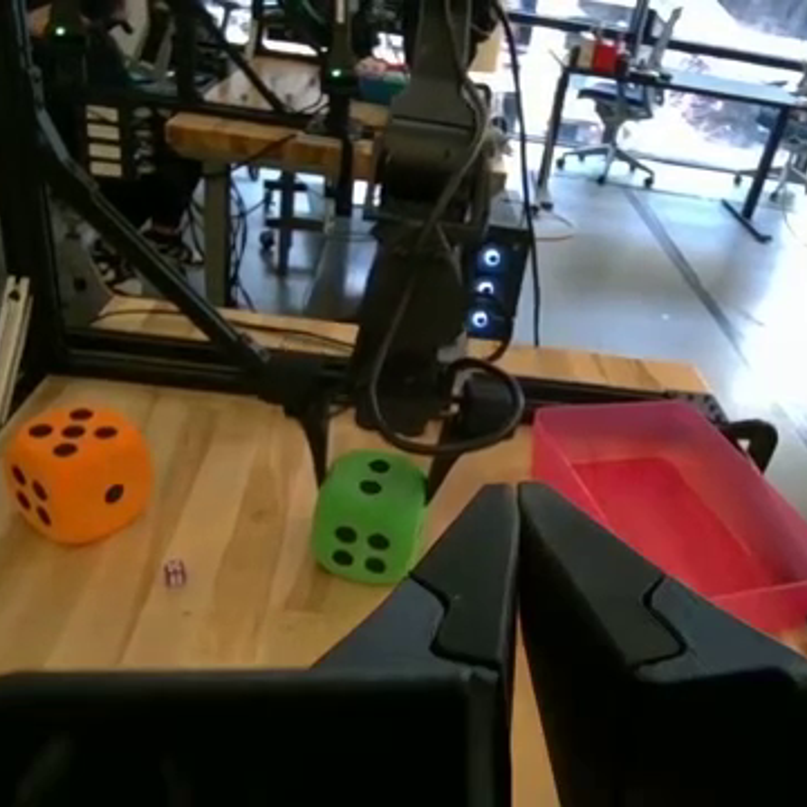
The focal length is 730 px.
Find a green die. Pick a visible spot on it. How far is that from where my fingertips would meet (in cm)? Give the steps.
Where the fingertips would meet: at (529, 522), depth ≈ 10.9 cm
Green die: at (366, 527), depth ≈ 54.9 cm
Ahead = object depth - fingertip depth = 54.9 - 10.9 = 44.0 cm
Right of the fingertips ≈ -7.9 cm
Down from the fingertips ≈ 7.9 cm
Total distance = √(ahead² + right² + down²) = √(44.0² + (-7.9)² + 7.9²) = 45.4 cm
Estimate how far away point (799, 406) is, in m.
2.72
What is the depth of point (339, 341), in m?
0.88
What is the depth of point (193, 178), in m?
1.78
